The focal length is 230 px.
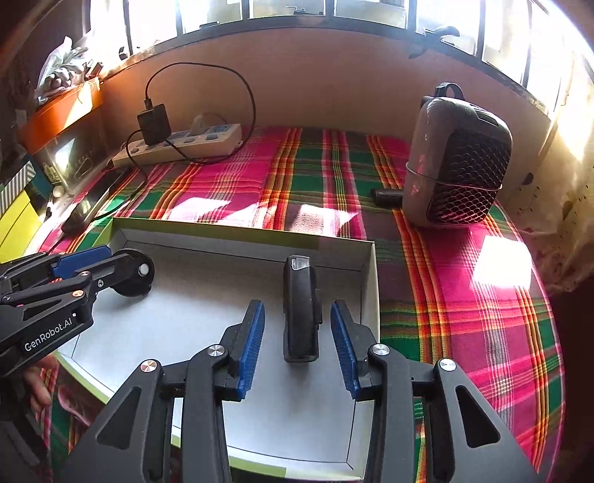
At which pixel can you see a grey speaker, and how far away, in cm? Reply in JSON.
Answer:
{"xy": [456, 163], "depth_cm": 14.4}

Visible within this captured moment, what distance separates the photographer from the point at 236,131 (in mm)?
320

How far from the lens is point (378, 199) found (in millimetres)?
232

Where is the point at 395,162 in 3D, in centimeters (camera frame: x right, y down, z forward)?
(14.9, -12.8, 29.9)

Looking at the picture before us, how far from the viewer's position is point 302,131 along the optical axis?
1.195 ft

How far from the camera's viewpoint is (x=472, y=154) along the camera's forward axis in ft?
0.444

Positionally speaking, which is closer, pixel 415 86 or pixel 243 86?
pixel 415 86

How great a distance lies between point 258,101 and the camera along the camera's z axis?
1.147ft

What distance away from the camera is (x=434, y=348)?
5.25 inches

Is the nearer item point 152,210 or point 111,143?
point 152,210

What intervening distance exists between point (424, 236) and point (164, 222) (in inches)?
9.53

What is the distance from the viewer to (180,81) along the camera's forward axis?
31.5 centimetres

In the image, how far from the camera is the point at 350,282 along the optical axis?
168 millimetres

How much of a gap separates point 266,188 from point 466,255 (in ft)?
0.760

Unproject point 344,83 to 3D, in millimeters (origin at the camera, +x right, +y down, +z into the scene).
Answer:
(83, -280, 306)

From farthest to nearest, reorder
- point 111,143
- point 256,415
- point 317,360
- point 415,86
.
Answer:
point 111,143 > point 415,86 > point 317,360 > point 256,415

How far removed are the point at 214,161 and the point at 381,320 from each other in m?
0.286

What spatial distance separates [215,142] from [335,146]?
182mm
